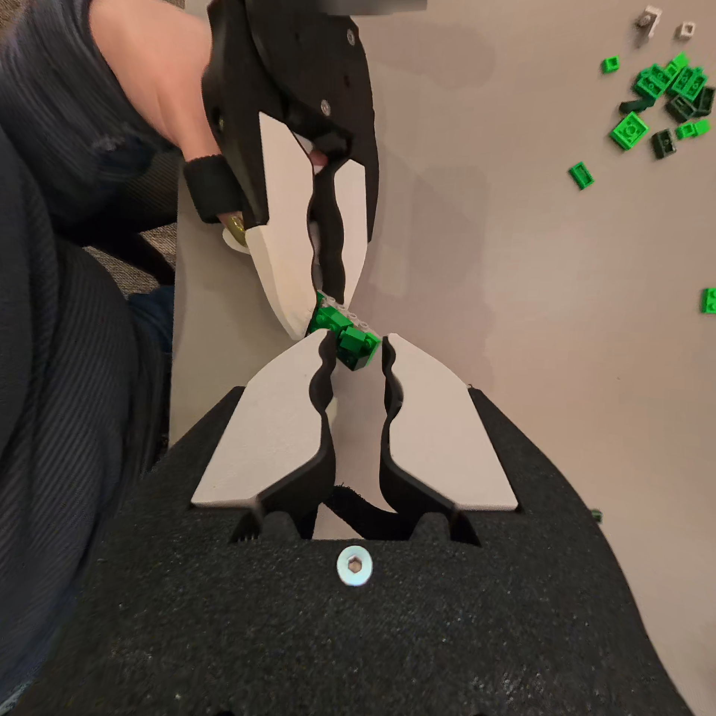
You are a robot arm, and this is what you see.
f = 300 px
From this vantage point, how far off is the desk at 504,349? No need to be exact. ~20 cm
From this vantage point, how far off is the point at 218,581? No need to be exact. ~5 cm
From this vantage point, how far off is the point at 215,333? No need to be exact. ~21 cm
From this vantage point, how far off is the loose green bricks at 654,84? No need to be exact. ~19 cm
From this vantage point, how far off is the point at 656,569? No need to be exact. ~20 cm
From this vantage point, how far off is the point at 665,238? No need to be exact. ~20 cm
